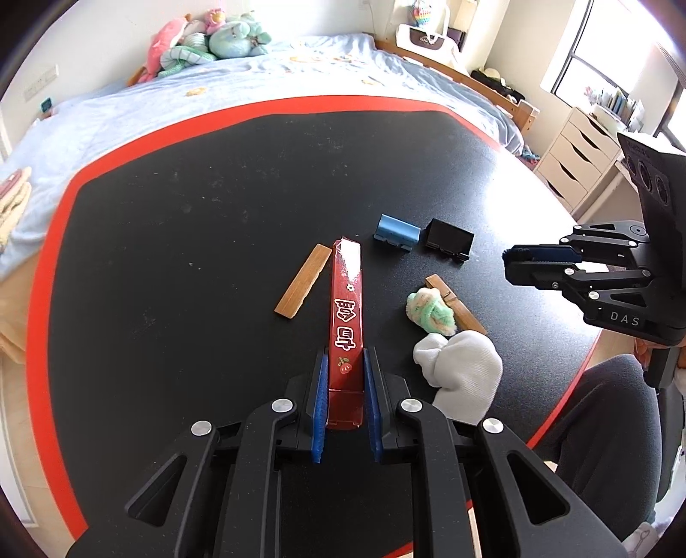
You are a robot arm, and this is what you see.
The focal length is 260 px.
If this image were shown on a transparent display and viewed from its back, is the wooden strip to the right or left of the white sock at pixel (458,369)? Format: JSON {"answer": "right"}
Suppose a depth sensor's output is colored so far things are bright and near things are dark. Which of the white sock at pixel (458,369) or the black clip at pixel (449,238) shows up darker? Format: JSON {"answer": "the white sock"}
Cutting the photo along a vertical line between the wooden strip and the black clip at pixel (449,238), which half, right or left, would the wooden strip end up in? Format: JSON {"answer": "left"}
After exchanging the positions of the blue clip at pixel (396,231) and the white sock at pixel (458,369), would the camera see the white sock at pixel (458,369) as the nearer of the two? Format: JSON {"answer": "no"}
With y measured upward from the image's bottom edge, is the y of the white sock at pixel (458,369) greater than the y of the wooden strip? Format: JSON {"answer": "no"}
